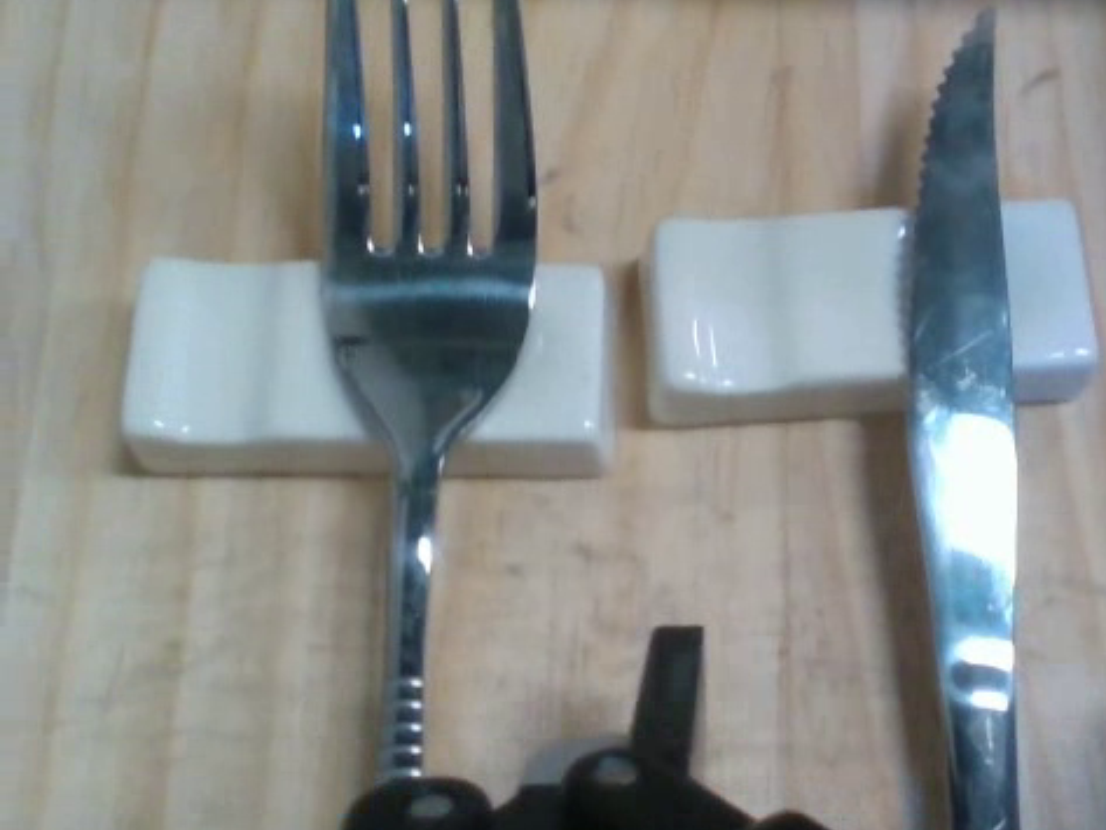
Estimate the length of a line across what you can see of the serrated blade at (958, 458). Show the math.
True size ≈ 1.7 cm
Endpoints: (913, 460), (1016, 456)
Size in the image = √((1016 - 913)² + (460 - 456)²) = 103 px
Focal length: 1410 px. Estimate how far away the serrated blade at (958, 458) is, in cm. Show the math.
Depth = focal length × true size / size in the image = 1410 × 1.7 / 103 = 23.3 cm
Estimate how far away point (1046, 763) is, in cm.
23.1
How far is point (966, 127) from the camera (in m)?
0.248
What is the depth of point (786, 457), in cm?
24.2
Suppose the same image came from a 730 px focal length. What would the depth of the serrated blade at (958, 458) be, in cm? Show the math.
Depth = focal length × true size / size in the image = 730 × 1.7 / 103 = 12.0 cm
